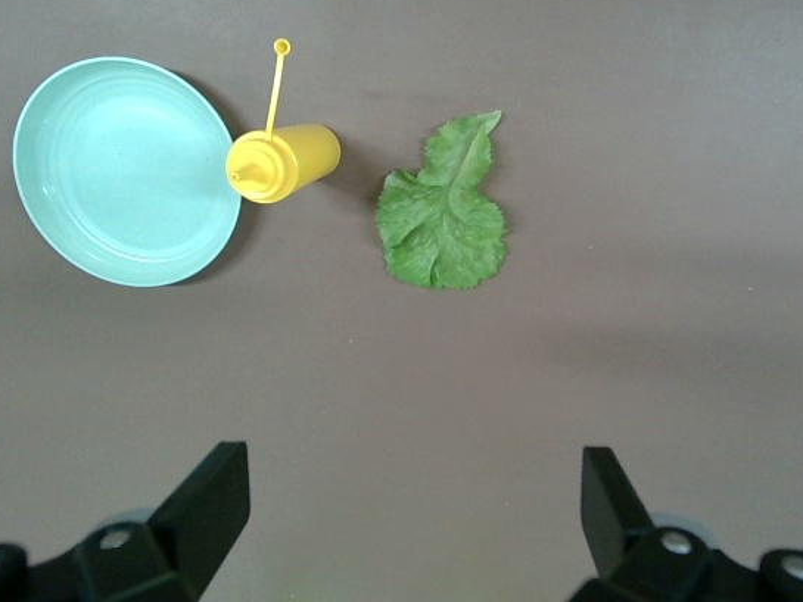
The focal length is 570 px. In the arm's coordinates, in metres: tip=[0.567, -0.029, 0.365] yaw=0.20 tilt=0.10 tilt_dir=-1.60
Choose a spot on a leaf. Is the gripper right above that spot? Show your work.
Leaf: pixel (442, 230)
Spot straight below the gripper: (450, 232)
Error right in the picture: about -0.007 m
Error up in the picture: about 0.002 m
Picture right, in the arm's axes = (cos(yaw), sin(yaw)) = (cos(0.20), sin(0.20)) = (0.980, 0.199)
Picture up, in the arm's axes = (-sin(yaw), cos(yaw)) = (-0.199, 0.980)
Move = error right * picture right + error up * picture up = -0.007 * (0.980, 0.199) + 0.002 * (-0.199, 0.980) = (-0.007, 0.001) m
Goal = tip + move = (0.567, -0.029) + (-0.007, 0.001) = (0.560, -0.028) m
Length of the move = sqrt((-0.007)^2 + 0.001^2) = 0.007 m
Lined up (within 0.02 m)? 0.007 < 0.02, so yes
